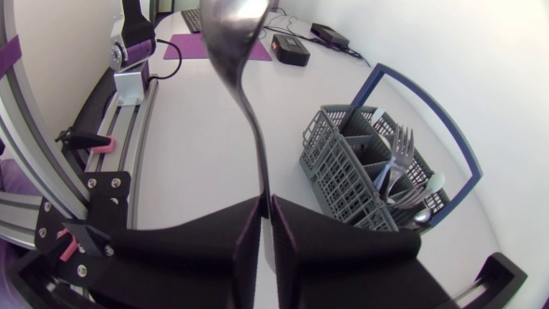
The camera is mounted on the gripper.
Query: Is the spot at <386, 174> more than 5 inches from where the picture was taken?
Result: Yep.
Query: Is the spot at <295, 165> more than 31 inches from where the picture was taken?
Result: Nope.
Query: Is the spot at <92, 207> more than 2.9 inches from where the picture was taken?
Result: Yep.
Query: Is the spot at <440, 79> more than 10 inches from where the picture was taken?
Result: Yep.
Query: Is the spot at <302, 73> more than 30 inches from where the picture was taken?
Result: Nope.
